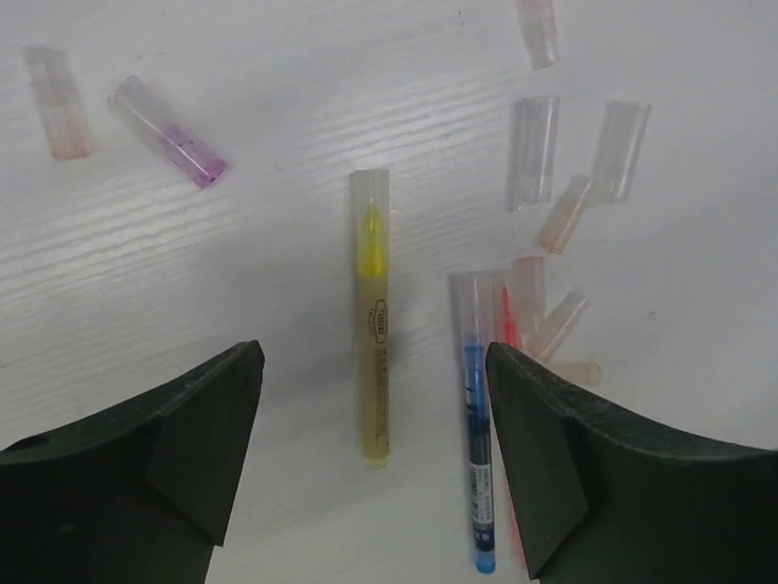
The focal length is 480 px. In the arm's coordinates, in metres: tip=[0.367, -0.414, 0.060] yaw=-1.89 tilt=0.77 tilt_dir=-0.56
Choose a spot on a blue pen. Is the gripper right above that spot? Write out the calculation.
Blue pen: pixel (474, 285)
Going straight down, the gripper lands at: (356, 327)
Gap right in the image ≈ 0.050 m
Gap up in the image ≈ 0.014 m
Image right, in the arm's axes = (cos(yaw), sin(yaw)) = (cos(-1.89), sin(-1.89)) = (-0.314, -0.949)
Image up, in the arm's axes = (-sin(yaw), cos(yaw)) = (0.949, -0.314)
Move = gap right × image right + gap up × image up = 0.050 × (-0.314, -0.949) + 0.014 × (0.949, -0.314) = (-0.002, -0.052) m
Goal = tip + move = (0.367, -0.414) + (-0.002, -0.052) = (0.365, -0.466) m
Distance to move = √((-0.002)² + (-0.052)²) = 0.052 m
Lined up (within 0.02 m)? 0.052 ≥ 0.02, so no
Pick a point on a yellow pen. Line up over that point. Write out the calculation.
Yellow pen: pixel (368, 183)
Going straight down, the gripper lands at: (356, 327)
Gap right in the image ≈ 0.006 m
Gap up in the image ≈ 0.055 m
Image right, in the arm's axes = (cos(yaw), sin(yaw)) = (cos(-1.89), sin(-1.89)) = (-0.314, -0.949)
Image up, in the arm's axes = (-sin(yaw), cos(yaw)) = (0.949, -0.314)
Move = gap right × image right + gap up × image up = 0.006 × (-0.314, -0.949) + 0.055 × (0.949, -0.314) = (0.050, -0.023) m
Goal = tip + move = (0.367, -0.414) + (0.050, -0.023) = (0.417, -0.437) m
Distance to move = √(0.050² + (-0.023)²) = 0.055 m
Lined up already (within 0.02 m)? 0.055 ≥ 0.02, so no
